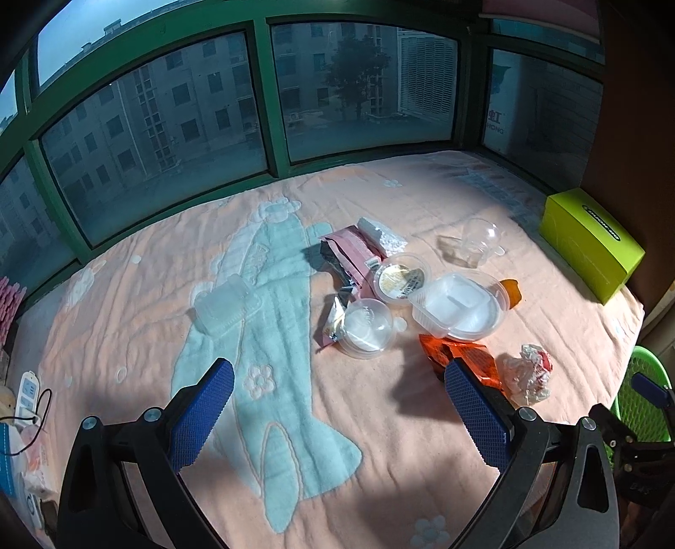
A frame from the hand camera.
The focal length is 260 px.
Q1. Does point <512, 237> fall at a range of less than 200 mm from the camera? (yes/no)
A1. no

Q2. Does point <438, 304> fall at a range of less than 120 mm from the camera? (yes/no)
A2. no

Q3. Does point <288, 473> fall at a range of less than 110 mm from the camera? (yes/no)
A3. no

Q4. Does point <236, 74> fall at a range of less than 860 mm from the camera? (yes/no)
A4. yes

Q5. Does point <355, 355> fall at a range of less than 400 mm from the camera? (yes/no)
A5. yes

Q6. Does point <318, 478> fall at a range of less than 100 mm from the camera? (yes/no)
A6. no

